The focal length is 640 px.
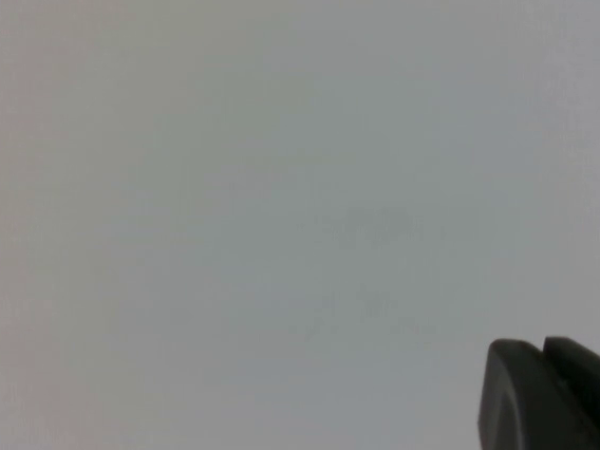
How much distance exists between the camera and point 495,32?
11.97 inches

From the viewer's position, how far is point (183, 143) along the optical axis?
0.314 meters

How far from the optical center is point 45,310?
1.062 ft

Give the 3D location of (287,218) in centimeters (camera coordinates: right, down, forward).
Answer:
(-0.6, -0.3, 31.4)

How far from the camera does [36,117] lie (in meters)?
0.317

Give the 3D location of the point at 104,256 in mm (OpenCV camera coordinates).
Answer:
(-99, 16, 320)

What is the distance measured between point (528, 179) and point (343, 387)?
5.31 inches

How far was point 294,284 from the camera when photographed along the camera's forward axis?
316mm

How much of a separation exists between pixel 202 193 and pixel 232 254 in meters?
0.034

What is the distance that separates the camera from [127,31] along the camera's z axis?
312 millimetres

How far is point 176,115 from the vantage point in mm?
313

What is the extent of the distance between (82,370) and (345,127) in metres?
0.181

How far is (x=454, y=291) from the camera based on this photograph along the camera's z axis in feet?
1.026

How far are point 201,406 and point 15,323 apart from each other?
10.4 centimetres

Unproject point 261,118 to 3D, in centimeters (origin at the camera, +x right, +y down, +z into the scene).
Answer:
(-1.9, -5.2, 31.2)

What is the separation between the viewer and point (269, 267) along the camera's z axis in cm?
31.6

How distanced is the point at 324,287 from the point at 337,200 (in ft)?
0.144

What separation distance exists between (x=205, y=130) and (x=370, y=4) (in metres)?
0.099
